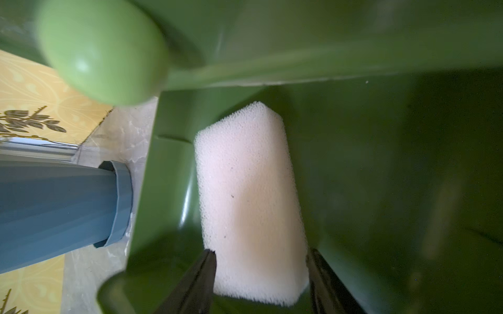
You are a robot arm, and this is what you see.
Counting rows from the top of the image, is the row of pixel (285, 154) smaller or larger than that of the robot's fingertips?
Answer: The row number is smaller for pixel (285, 154).
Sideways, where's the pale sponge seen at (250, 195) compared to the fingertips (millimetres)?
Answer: Looks like 5 mm to the left.
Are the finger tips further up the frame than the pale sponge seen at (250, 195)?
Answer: No.
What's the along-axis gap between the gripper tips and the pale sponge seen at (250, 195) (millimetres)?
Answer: 35 mm forward.
